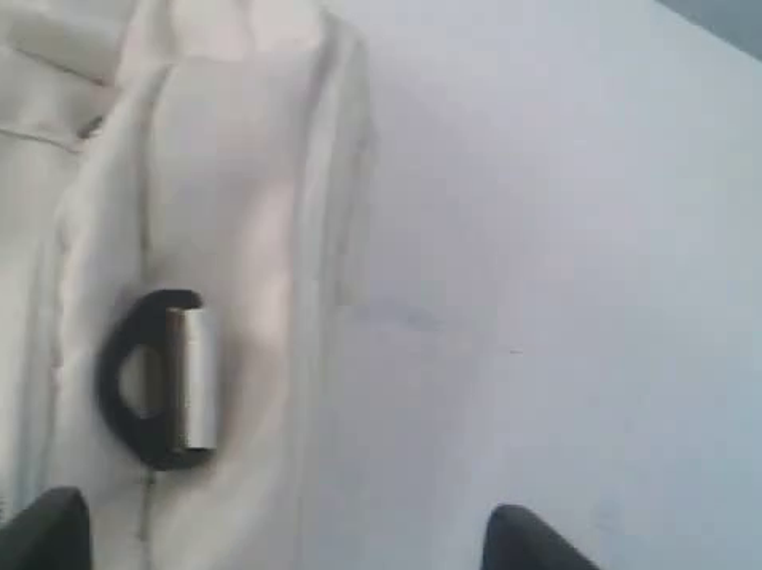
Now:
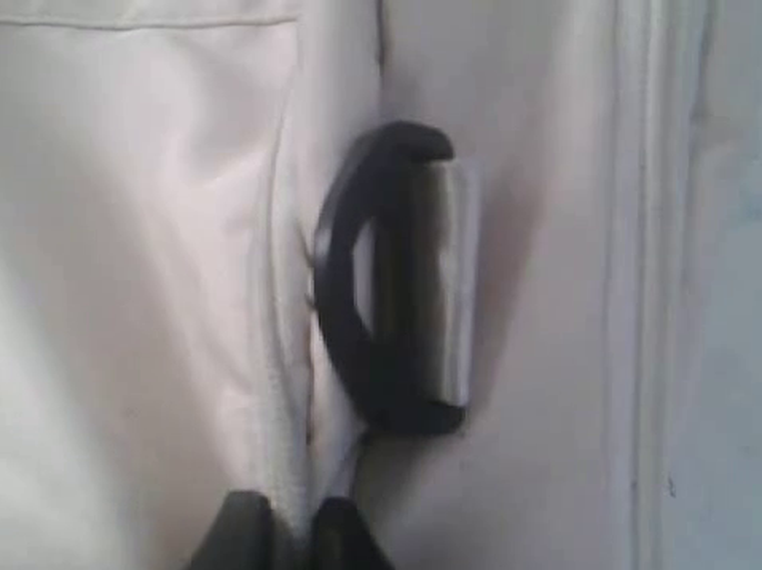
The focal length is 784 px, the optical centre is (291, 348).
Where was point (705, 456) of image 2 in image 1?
[332, 493]
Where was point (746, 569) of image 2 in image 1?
out of view
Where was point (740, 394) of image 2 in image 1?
[356, 446]
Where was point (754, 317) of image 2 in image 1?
[367, 391]
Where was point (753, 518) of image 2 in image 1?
[362, 539]
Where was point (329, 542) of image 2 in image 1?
on the gripper
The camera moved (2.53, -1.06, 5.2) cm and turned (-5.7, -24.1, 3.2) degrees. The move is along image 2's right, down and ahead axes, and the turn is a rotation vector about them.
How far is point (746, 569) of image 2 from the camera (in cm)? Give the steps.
Same point in image 1: out of view, so can't triangulate
Depth ≈ 26.9 cm
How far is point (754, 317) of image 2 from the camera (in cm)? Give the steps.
Same point in image 1: (367, 391)
Lens distortion: small
Without the rotation = (367, 391) rotated by (5.7, 24.1, -3.2) degrees = (737, 297)
Parallax in y = 297 − 317 = -20 px
Pixels from centre = 297 − 348 = -51 px
Depth = (focal length × move down − pixels from centre × move ahead) ÷ parallax = (784 × (-1.06) − (-51) × 5.2) ÷ (-20) = (-831.04 − (-265.2)) ÷ (-20) = -565.84 ÷ (-20) = 28.3 cm
